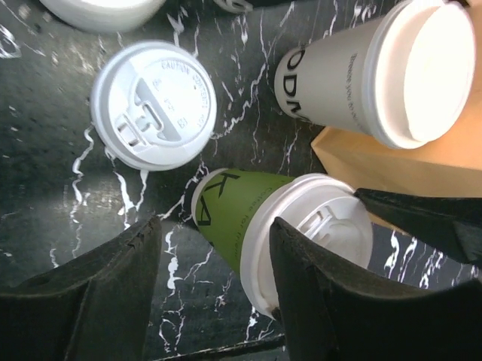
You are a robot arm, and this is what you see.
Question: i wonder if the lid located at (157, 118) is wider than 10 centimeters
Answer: no

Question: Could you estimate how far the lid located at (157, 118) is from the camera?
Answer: 22.2 centimeters

